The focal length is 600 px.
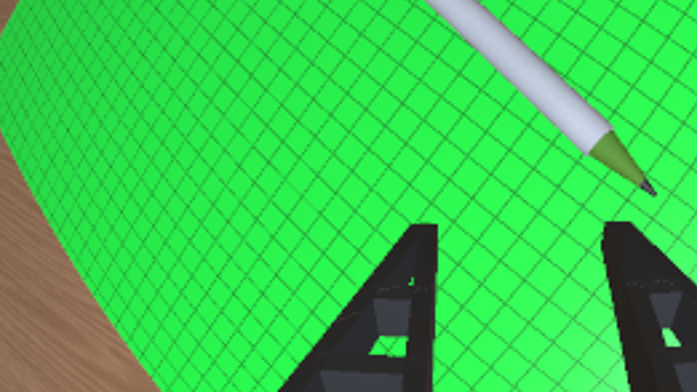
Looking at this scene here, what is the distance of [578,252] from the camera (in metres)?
0.147

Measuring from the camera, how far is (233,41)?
0.655 feet

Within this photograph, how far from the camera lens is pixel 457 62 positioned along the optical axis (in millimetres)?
163

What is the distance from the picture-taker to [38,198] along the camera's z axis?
0.247 metres

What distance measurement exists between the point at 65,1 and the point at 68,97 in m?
0.047

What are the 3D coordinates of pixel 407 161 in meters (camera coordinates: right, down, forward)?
(0.017, -0.010, 0.169)

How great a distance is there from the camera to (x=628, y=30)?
0.141 metres

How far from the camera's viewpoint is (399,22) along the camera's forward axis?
0.563 ft

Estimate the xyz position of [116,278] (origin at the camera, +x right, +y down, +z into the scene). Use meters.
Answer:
(-0.090, 0.034, 0.221)

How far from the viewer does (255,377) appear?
0.191 metres

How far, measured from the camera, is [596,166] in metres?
0.145

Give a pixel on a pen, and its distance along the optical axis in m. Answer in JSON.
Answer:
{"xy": [492, 41], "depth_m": 0.148}
